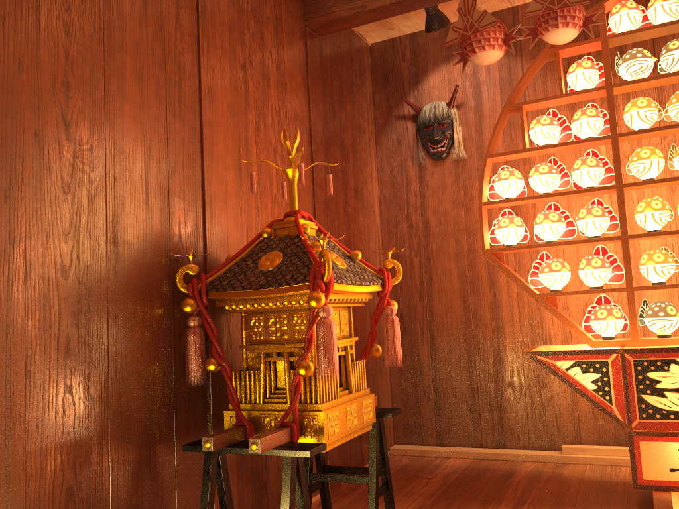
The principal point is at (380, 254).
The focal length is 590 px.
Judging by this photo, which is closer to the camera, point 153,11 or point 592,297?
point 153,11

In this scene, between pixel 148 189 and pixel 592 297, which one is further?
pixel 592 297

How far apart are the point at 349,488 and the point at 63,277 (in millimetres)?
1739

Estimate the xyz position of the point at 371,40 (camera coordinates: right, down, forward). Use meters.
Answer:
(-0.06, -1.35, 3.70)

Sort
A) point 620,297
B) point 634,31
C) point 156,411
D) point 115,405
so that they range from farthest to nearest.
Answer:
point 620,297
point 634,31
point 156,411
point 115,405

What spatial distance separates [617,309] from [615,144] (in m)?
0.71

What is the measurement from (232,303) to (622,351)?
153cm

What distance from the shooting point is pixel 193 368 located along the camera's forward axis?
1.91 m

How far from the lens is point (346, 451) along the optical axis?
295cm

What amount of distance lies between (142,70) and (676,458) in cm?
238

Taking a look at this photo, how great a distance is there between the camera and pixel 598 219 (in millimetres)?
2520

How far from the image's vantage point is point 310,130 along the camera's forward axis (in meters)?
2.92

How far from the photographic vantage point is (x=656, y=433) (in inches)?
89.4

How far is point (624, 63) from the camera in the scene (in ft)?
8.31

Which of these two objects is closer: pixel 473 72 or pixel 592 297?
pixel 592 297

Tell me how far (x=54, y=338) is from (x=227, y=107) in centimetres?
115

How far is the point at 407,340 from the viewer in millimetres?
3512

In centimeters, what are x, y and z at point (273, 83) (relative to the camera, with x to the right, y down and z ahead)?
(-48, -77, 266)

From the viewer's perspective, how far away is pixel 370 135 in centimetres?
361

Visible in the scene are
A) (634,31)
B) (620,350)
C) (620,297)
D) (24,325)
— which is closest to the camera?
(24,325)

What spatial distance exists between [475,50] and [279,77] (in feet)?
2.94

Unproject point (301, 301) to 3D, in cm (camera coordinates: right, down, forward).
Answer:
(-25, 15, 186)

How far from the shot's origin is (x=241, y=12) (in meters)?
2.48
